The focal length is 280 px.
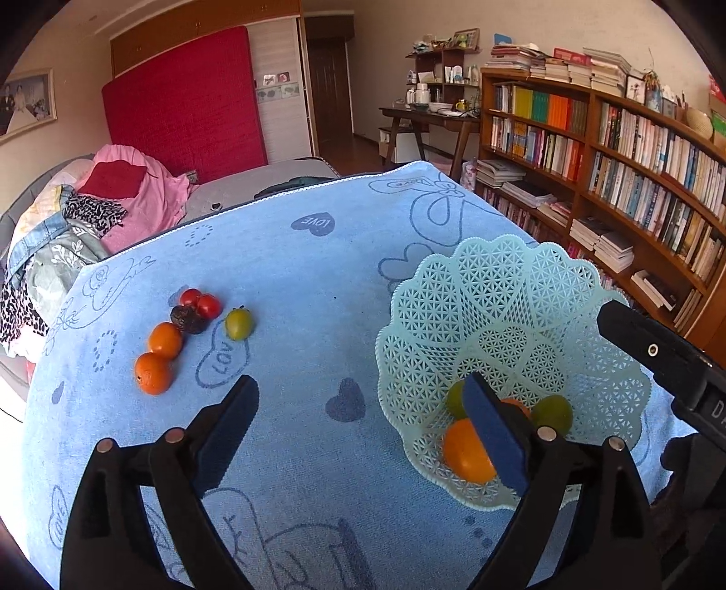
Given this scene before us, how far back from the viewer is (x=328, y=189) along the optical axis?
49.3 centimetres

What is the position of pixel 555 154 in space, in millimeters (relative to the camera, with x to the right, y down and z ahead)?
(1039, -773, 1064)

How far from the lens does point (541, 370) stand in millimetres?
193

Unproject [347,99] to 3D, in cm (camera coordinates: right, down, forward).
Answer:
(-23.8, -385.3, 436.0)

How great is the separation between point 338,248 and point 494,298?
0.194m

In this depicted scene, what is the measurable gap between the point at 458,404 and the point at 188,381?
23.0cm

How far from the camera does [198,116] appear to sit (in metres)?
2.058

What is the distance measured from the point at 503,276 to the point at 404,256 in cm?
12.5

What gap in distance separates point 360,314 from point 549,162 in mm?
1543

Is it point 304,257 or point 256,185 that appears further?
point 256,185

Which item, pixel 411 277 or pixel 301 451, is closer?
pixel 301 451

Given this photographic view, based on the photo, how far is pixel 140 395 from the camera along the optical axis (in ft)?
0.649

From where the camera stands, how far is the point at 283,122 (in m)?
2.682

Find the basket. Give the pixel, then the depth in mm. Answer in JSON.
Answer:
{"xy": [499, 290], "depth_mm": 235}

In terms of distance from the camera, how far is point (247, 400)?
9.8 centimetres

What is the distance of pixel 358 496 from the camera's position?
6.00 inches

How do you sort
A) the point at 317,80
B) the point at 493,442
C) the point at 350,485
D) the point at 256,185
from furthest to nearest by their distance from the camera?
the point at 317,80 > the point at 256,185 > the point at 350,485 > the point at 493,442

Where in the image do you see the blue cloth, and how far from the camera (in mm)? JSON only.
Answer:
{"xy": [316, 281], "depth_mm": 304}

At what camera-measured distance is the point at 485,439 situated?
0.082 metres
